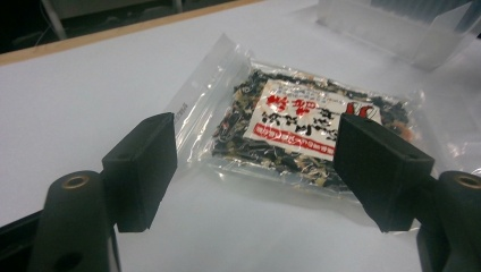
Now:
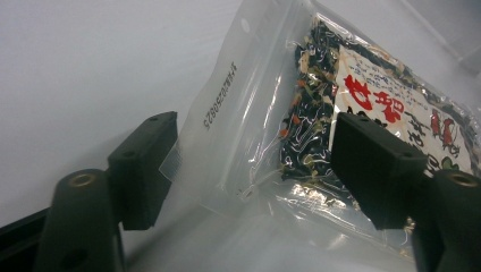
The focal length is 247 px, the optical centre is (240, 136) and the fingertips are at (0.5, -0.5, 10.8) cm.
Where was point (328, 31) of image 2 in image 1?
[259, 73]
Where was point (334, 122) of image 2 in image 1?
[252, 123]
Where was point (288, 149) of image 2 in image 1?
[218, 141]
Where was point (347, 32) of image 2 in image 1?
[277, 69]
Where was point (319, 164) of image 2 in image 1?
[236, 145]
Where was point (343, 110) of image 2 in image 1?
[258, 115]
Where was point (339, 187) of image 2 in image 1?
[251, 155]
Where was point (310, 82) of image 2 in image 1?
[239, 104]
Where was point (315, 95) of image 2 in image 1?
[241, 110]
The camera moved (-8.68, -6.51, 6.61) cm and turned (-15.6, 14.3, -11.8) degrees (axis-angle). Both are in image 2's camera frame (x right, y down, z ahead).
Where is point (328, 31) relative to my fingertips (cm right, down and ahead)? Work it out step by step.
In image 1: (259, 73)
Lens distortion: small
Corrected for the turn = (259, 73) rotated by (15.6, -14.3, 11.8) degrees = (217, -7)
Disparity in x = 217 - 328 = -111 px
Pixels from centre = 217 - 240 = -23 px
Depth = (focal length * move right - pixels from centre * move ahead) / disparity = (247 * (-8.68) - (-23) * 6.61) / (-111) = (-2143.96 - (-152.03)) / (-111) = -1991.93 / (-111) = 17.9 cm
Right of the camera = (x - centre x) * depth / focal length = (328 - 240) * 17.9 / 247 = 6.4 cm
Down from the camera = (y - centre y) * depth / focal length = (31 - 136) * 17.9 / 247 = -7.6 cm
Offset = (right, down, depth) - fingertips = (6.4, -7.6, 17.9) - (0.5, -0.5, 10.8) = (5.9, -7.1, 7.1) cm
Between the fingers? no
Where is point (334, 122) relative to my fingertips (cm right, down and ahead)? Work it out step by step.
In image 1: (252, 123)
Lens distortion: small
Corrected for the turn = (252, 123) rotated by (15.6, -14.3, 11.8) degrees = (199, 48)
Disparity in x = 199 - 334 = -135 px
Pixels from centre = 199 - 240 = -41 px
Depth = (focal length * move right - pixels from centre * move ahead) / disparity = (247 * (-8.68) - (-41) * 6.61) / (-135) = (-2143.96 - (-271.01)) / (-135) = -1872.95 / (-135) = 13.9 cm
Right of the camera = (x - centre x) * depth / focal length = (334 - 240) * 13.9 / 247 = 5.3 cm
Down from the camera = (y - centre y) * depth / focal length = (122 - 136) * 13.9 / 247 = -0.8 cm
Offset = (right, down, depth) - fingertips = (5.3, -0.8, 13.9) - (0.5, -0.5, 10.8) = (4.8, -0.3, 3.1) cm
Between the fingers? no
